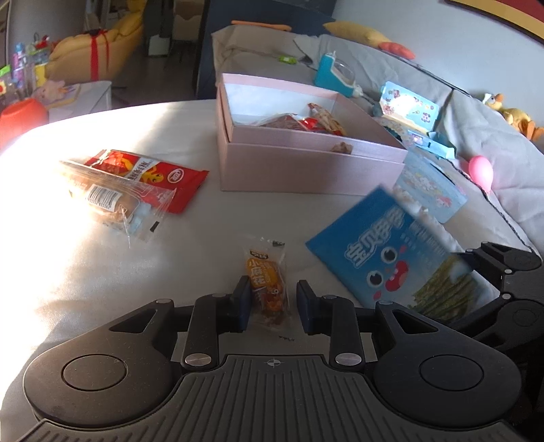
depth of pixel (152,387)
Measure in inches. 2 inches
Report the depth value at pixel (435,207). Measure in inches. 18 inches
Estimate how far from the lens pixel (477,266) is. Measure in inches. 7 inches
